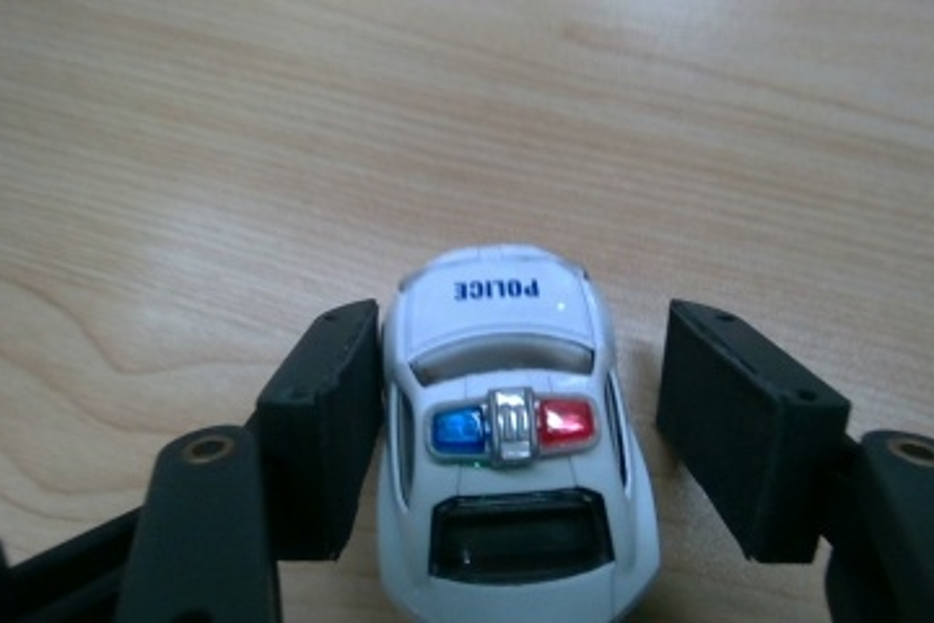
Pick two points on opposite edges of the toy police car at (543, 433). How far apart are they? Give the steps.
Real size ≈ 3.4 cm
Edges: (387, 433), (631, 433)
Size in the image = 631 - 387 = 244 px
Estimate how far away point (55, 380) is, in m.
0.114
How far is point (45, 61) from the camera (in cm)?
14.3
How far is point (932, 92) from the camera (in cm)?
13.1
